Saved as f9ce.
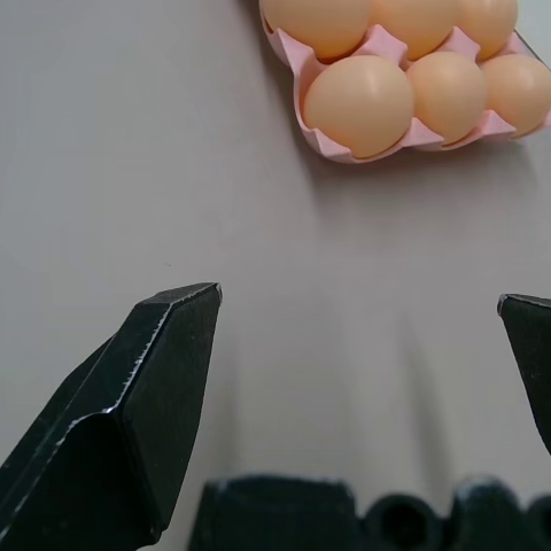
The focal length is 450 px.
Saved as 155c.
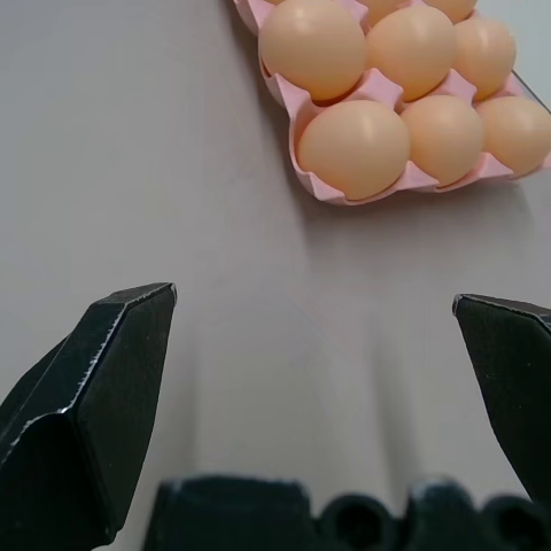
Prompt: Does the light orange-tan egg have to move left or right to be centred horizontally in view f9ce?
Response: left

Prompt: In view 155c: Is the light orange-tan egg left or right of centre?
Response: right

